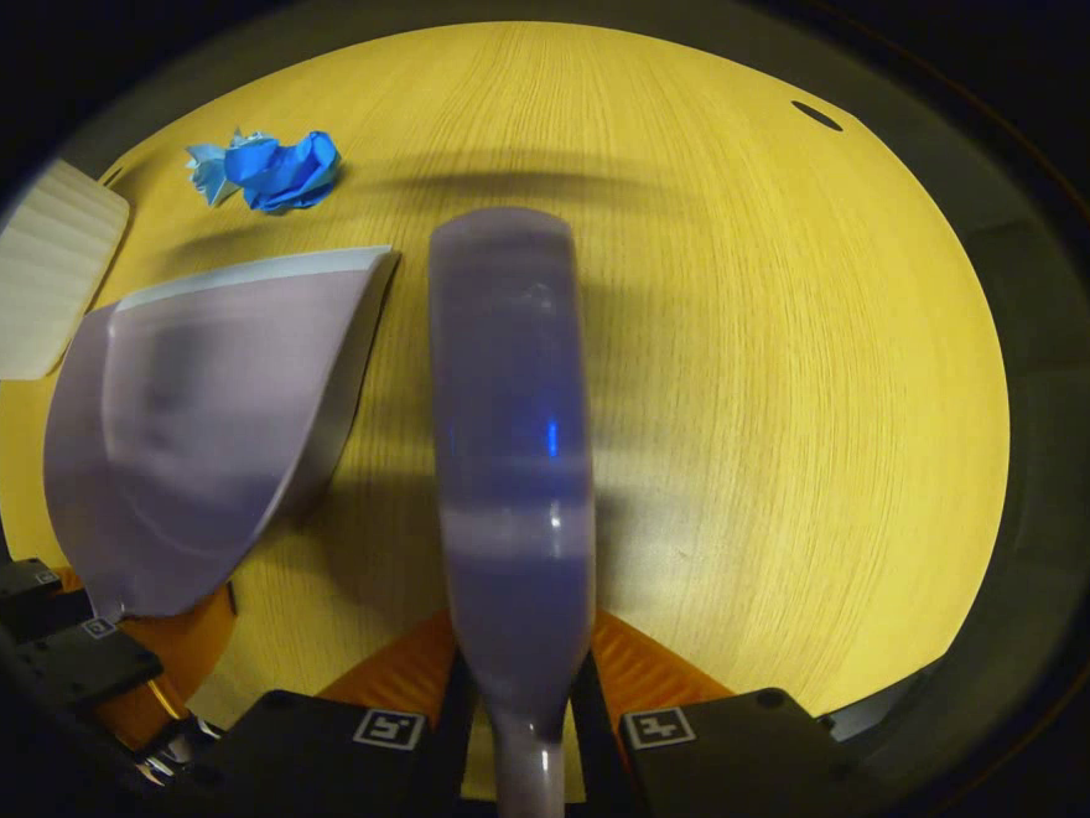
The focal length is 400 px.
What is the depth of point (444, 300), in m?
0.087
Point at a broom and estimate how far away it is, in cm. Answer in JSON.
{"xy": [512, 446], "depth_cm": 8.4}
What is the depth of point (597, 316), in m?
0.130
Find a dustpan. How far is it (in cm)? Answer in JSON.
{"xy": [196, 420], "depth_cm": 14.2}
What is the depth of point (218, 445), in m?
0.142
